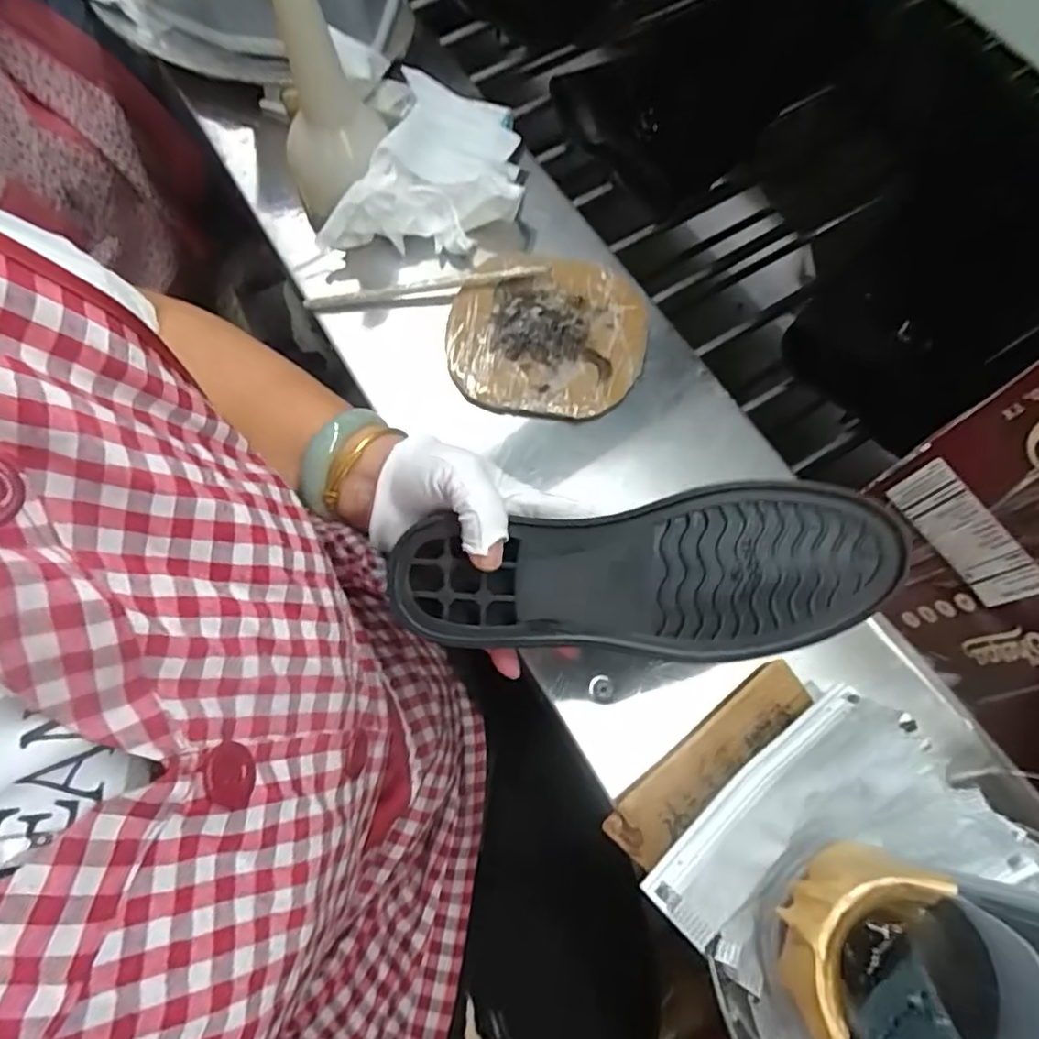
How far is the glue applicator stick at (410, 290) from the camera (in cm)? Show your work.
Edges: (307, 309), (546, 270)
Physical span ≈ 19.5 cm
Span in pixels = √((546 − 307)² + (309 − 270)²) = 242 px
Focal length ≈ 630 px
Distance from the camera = focal length × physical span / span in pixels = 630 × 19.5 / 242 = 50.8 cm
